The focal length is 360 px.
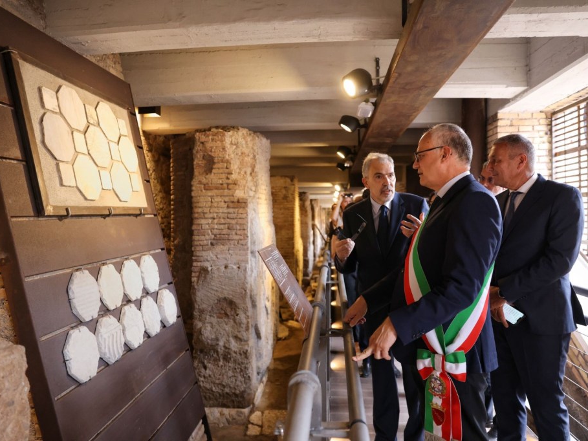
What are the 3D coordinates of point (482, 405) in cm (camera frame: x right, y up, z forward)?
(82, -80, 158)

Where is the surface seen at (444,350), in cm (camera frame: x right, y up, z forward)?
(63, -54, 152)

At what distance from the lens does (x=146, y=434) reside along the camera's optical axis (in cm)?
205

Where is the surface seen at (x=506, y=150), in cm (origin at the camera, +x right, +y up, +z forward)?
(130, 43, 224)

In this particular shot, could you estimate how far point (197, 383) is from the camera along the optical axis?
2.72 m

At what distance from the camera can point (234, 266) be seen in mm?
5421

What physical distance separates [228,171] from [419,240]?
4.12 metres

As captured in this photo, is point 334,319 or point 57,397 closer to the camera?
point 57,397

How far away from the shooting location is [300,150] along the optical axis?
29.1ft

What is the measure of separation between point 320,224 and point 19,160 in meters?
24.4

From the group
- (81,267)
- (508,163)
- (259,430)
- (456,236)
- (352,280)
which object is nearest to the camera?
(456,236)

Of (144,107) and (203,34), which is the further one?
(144,107)

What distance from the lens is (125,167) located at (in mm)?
2343

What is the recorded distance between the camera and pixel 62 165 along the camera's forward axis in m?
1.79

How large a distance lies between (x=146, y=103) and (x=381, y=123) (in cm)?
277

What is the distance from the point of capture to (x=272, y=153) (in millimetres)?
9023

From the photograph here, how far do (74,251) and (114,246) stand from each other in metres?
0.30

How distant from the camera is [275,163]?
34.3 feet

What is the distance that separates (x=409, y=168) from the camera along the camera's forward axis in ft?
30.5

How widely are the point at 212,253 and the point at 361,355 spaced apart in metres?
4.26

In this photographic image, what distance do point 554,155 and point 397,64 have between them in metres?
3.06

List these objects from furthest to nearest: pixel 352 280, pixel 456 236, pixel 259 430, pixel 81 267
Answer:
pixel 259 430 > pixel 352 280 > pixel 81 267 > pixel 456 236

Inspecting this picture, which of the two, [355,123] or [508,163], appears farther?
[355,123]
